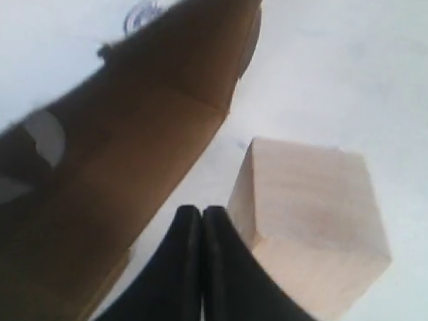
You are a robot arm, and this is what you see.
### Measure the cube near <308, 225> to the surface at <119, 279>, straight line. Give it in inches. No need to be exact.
4

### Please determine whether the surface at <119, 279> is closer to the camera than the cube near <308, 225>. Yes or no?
no

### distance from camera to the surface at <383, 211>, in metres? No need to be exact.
0.30

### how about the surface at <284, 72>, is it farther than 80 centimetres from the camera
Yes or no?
no

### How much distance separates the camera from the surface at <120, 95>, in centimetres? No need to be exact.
31

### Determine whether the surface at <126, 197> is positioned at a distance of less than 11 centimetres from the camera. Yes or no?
no

